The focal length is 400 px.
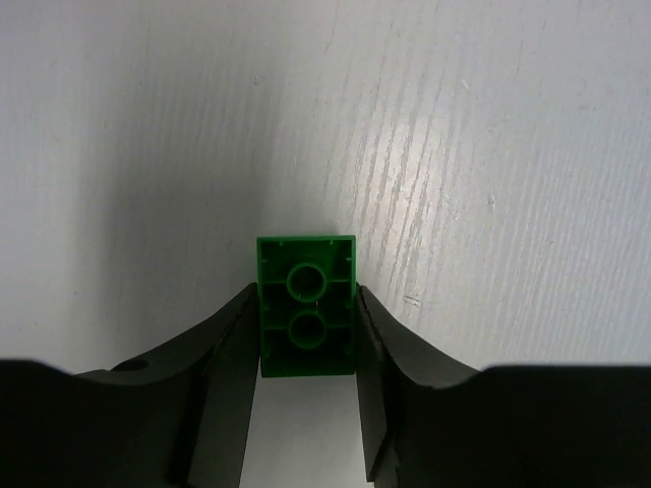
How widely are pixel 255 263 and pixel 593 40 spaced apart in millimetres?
149

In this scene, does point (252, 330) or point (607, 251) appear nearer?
point (252, 330)

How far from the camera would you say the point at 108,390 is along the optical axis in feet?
0.14

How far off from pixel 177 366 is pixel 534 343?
144 mm

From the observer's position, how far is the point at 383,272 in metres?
0.15

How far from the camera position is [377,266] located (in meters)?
0.15

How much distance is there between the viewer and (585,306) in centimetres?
16.1

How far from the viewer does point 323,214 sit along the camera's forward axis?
0.488 ft

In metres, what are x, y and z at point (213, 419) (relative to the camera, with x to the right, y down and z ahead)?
(-0.022, 0.033, 0.078)

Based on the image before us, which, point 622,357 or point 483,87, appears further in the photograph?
point 622,357

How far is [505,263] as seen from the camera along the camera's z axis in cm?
15.6

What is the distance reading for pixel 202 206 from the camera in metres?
0.15

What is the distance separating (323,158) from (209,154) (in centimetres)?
4.1

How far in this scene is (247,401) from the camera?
113 mm

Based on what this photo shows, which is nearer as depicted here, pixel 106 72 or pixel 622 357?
pixel 106 72

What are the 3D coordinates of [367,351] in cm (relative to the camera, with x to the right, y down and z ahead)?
(1.0, 2.5, 9.9)

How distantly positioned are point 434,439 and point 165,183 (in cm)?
12.7

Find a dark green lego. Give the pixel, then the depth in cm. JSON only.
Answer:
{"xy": [306, 302], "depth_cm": 13.0}
